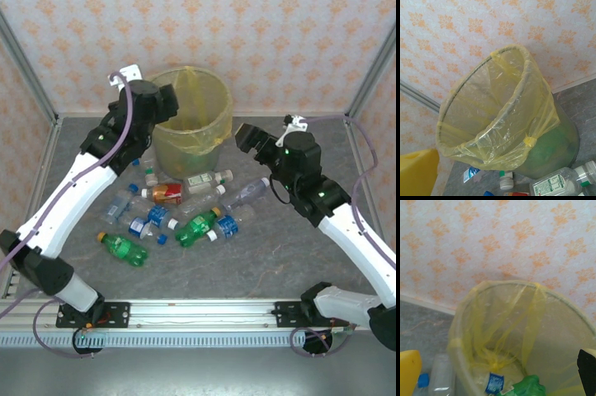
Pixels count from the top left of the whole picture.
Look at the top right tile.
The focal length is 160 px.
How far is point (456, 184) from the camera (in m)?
0.647
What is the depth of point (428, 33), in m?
0.531
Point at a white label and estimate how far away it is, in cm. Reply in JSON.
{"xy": [558, 186], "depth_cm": 34.2}
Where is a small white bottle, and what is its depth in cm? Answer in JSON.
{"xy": [506, 181], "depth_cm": 46.6}
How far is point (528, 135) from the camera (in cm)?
25.5
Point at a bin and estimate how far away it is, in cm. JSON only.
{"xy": [509, 118], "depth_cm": 23.3}
